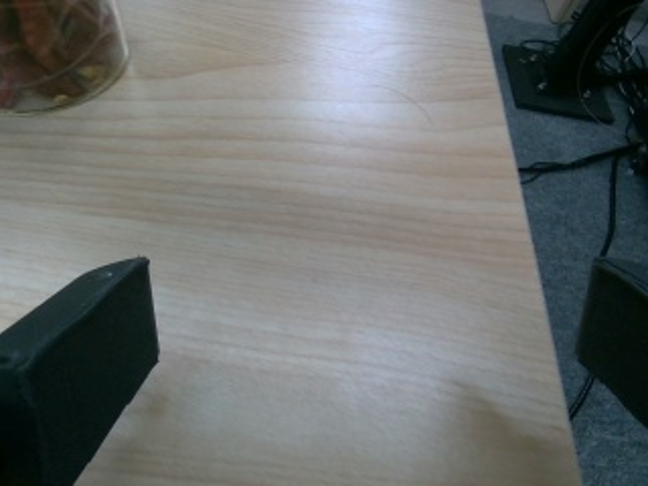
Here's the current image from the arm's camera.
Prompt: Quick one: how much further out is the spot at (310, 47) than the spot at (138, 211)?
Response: 5.4 centimeters.

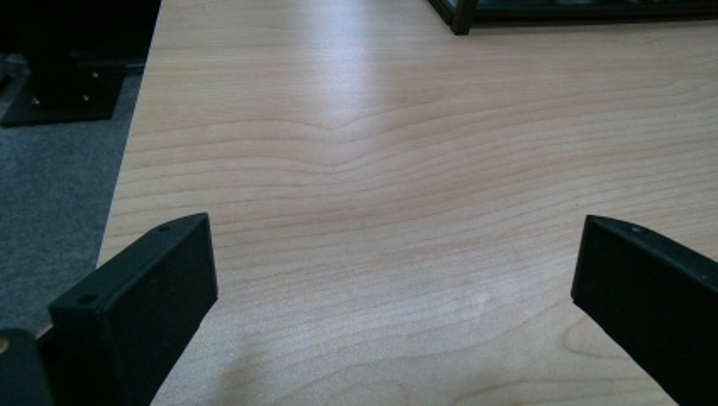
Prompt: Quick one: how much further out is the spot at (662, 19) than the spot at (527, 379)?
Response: 17.9 centimeters.

